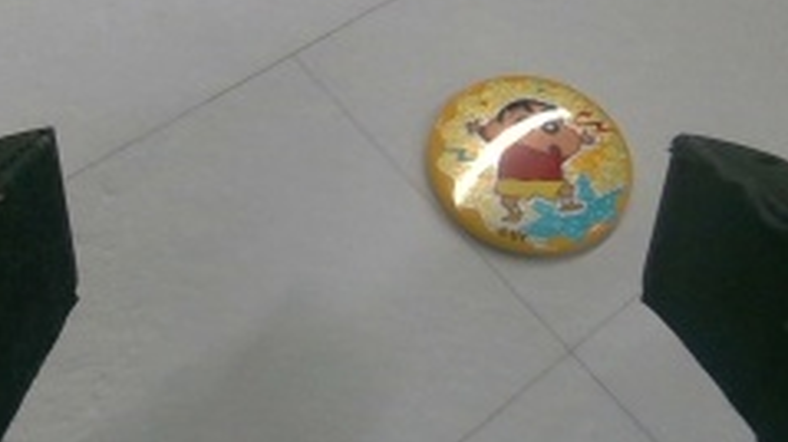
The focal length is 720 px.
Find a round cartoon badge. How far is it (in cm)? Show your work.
Pixel: (529, 150)
Opposite edges: (430, 164), (631, 164)
Span in the image = 631 - 430 = 201 px
True span ~ 4.3 cm
Distance from the camera = focal length * true span / span in the image = 720 * 4.3 / 201 = 15.4 cm
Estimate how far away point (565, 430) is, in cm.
13.2
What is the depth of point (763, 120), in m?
0.17
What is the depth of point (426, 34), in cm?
17.7
